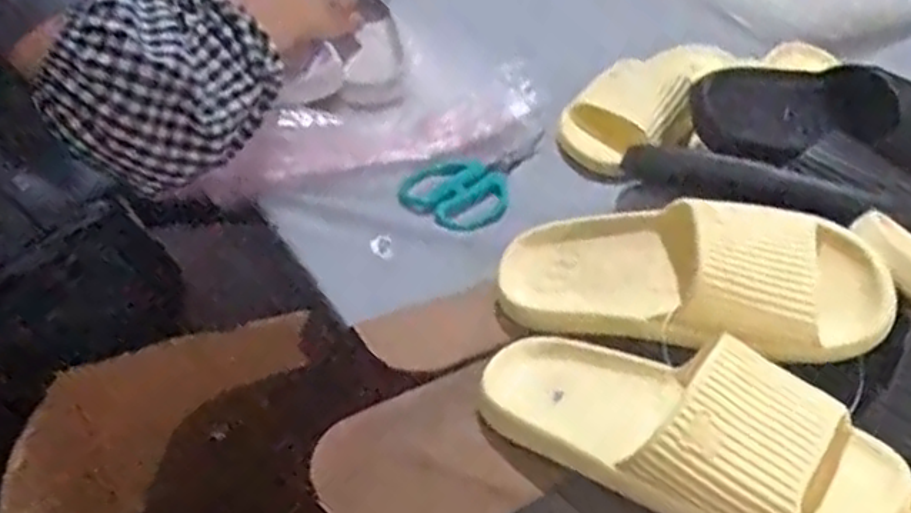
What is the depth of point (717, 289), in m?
0.568
